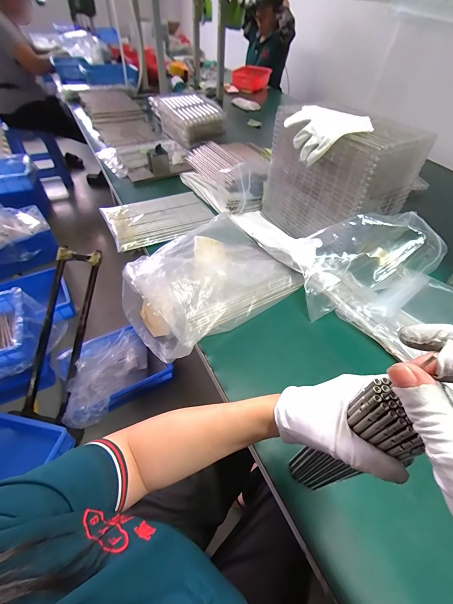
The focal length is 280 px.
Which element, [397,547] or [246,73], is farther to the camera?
[246,73]

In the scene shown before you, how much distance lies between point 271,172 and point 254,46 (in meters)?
1.817

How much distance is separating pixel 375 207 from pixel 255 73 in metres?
1.522

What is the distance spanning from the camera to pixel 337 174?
21.28 inches

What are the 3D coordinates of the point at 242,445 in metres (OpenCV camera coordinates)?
(0.017, 0.159, 0.305)

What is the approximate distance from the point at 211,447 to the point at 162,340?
27.4 centimetres

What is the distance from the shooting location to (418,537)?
0.331 meters

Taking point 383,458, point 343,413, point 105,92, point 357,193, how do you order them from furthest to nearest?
1. point 105,92
2. point 357,193
3. point 343,413
4. point 383,458

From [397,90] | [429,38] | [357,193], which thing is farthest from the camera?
[397,90]

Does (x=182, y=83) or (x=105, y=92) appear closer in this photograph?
(x=105, y=92)

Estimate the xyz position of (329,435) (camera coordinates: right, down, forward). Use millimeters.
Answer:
(82, 106, 220)

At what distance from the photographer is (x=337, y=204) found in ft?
1.869

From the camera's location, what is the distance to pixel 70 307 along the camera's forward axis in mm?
1306

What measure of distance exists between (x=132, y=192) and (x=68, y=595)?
0.879 meters

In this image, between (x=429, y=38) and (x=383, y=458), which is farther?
(x=429, y=38)

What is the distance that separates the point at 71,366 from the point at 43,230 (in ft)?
2.644

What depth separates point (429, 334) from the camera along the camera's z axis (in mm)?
170

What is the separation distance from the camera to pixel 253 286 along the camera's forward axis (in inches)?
22.14

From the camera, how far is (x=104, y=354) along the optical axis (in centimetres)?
107.2

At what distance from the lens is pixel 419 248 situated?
20.72 inches

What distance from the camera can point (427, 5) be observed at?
1.371 feet

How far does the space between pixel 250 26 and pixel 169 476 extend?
2412mm

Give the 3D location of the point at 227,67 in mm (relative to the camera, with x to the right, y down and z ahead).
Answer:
(9, -1527, 1803)
